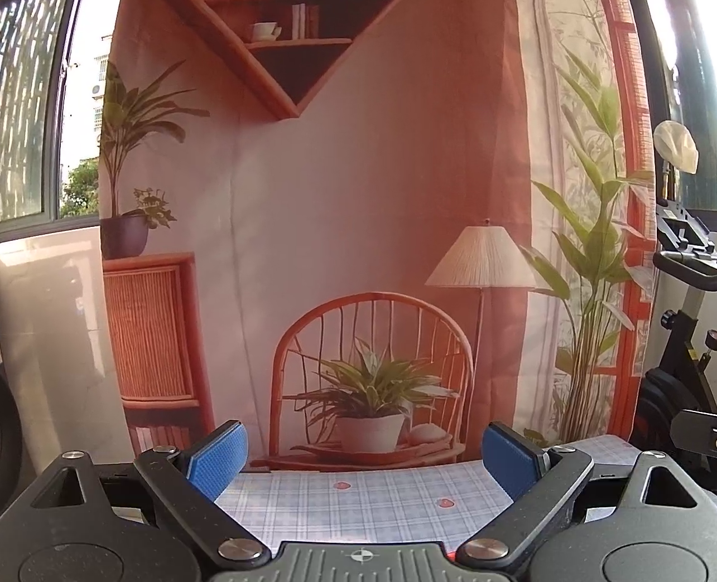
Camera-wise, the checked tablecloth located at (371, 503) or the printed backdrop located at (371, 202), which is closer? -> The checked tablecloth
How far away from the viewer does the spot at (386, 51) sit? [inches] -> Approx. 28.1 in
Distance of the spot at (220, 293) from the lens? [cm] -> Approx. 75.2 cm
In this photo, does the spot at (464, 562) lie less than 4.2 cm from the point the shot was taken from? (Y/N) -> N
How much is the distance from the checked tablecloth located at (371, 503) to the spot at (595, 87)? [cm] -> Approx. 99.7 cm
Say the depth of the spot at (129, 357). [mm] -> Approx. 744 mm
